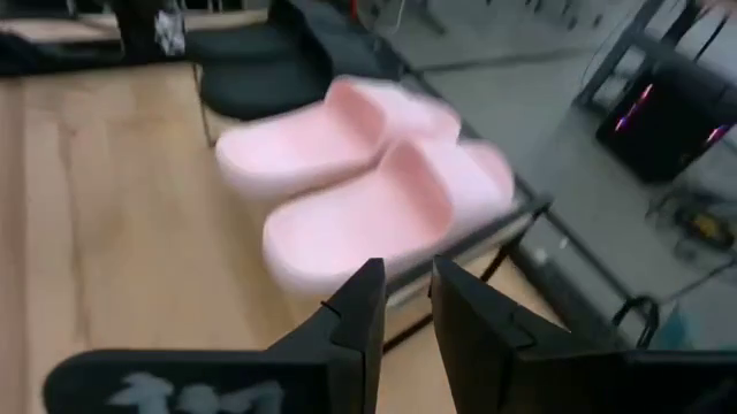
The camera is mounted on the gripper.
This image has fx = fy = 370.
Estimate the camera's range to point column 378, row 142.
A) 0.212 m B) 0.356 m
B

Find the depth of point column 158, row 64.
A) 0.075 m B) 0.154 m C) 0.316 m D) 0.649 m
D

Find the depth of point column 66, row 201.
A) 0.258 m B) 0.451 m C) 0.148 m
B

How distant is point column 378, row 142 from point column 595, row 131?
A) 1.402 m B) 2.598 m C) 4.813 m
B

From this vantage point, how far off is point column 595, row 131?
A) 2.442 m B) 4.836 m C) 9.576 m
A

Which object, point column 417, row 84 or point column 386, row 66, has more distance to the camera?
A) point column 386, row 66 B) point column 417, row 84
B

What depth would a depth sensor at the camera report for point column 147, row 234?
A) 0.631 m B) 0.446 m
B

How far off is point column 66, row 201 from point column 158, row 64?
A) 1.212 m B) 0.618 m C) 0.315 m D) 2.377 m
C

